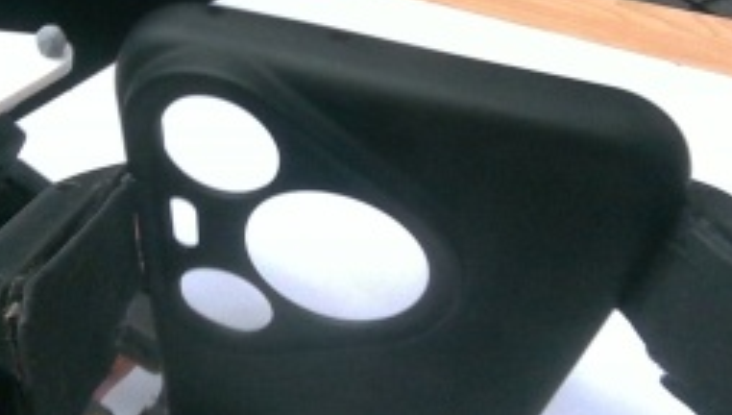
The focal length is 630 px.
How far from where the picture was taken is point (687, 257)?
7.5 cm

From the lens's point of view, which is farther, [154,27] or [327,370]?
[327,370]

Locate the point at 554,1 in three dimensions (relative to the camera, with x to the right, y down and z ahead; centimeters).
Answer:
(15.6, -17.2, 52.6)

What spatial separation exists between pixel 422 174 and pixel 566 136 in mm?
16

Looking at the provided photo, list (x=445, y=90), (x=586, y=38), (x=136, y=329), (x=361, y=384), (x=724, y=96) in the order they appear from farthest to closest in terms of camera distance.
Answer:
(x=586, y=38), (x=724, y=96), (x=136, y=329), (x=361, y=384), (x=445, y=90)

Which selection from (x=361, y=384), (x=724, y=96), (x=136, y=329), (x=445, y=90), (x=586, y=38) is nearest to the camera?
(x=445, y=90)

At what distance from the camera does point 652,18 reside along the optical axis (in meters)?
0.486

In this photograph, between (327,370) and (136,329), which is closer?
(327,370)

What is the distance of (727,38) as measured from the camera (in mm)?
456

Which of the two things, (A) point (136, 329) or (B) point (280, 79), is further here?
(A) point (136, 329)

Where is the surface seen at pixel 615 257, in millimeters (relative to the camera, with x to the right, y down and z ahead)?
(29, 6, 77)

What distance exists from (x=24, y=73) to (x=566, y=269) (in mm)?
110

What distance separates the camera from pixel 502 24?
18.81 inches

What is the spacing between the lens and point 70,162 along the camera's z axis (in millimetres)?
440

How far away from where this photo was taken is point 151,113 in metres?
0.086

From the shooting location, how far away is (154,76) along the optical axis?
81mm

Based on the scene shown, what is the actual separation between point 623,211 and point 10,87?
11.5 centimetres

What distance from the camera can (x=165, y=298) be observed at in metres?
0.113

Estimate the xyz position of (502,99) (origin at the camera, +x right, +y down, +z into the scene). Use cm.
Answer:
(1.5, -1.2, 6.9)

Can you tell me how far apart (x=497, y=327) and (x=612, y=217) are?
0.024 metres

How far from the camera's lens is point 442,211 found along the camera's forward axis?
0.255 feet

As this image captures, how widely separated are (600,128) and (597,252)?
1.6 centimetres

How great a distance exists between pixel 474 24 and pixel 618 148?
442mm
